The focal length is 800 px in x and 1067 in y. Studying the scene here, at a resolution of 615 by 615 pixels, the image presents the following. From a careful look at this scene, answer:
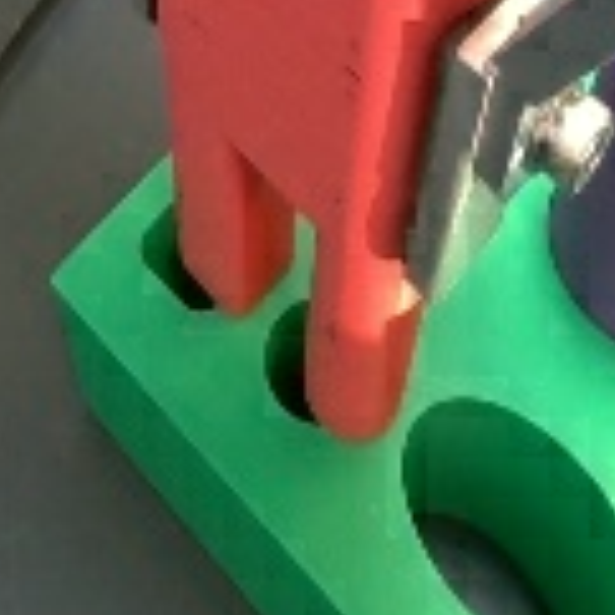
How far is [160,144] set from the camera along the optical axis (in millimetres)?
288

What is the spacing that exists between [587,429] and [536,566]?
4.0 centimetres

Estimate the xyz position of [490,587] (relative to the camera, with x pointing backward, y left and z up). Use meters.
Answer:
(-0.223, -0.049, -0.057)

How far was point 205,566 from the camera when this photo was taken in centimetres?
22.2

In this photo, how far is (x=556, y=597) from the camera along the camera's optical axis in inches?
8.37

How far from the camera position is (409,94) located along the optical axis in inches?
4.64

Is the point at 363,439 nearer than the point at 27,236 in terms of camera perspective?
Yes

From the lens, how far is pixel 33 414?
0.784ft

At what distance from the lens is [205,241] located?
0.185 metres

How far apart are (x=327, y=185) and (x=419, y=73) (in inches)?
1.11

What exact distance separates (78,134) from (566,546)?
0.195 m

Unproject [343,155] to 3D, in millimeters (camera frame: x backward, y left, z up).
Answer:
(-131, -6, 19)

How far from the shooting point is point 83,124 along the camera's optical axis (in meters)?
0.291

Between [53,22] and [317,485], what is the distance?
0.206m

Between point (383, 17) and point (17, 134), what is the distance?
0.702 ft

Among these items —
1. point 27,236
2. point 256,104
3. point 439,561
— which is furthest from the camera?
point 27,236

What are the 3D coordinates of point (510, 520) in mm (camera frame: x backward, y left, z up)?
(-216, -53, -42)

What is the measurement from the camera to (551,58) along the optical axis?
0.100m

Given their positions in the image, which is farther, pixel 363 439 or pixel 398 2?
pixel 363 439

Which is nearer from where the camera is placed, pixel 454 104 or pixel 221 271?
pixel 454 104

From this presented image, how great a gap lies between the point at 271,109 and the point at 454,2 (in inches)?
1.65

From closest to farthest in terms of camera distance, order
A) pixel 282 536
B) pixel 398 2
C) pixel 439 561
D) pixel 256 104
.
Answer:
pixel 398 2
pixel 256 104
pixel 282 536
pixel 439 561

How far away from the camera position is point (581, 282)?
20.1 centimetres
